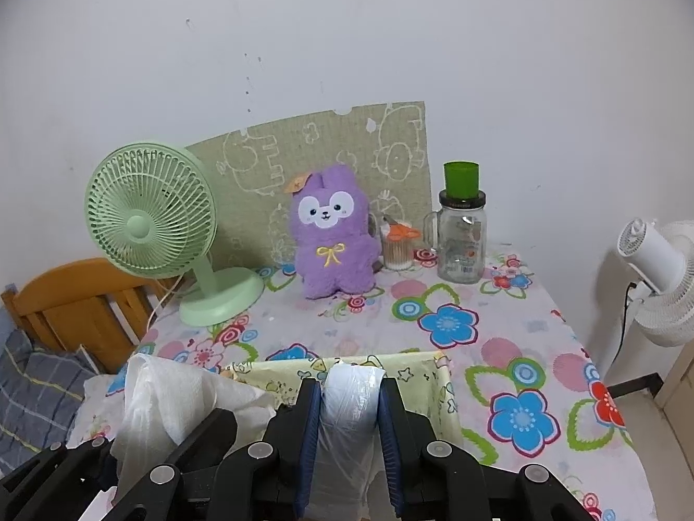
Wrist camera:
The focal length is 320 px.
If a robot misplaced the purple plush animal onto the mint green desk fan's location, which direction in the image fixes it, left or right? right
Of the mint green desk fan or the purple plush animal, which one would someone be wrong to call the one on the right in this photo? the mint green desk fan
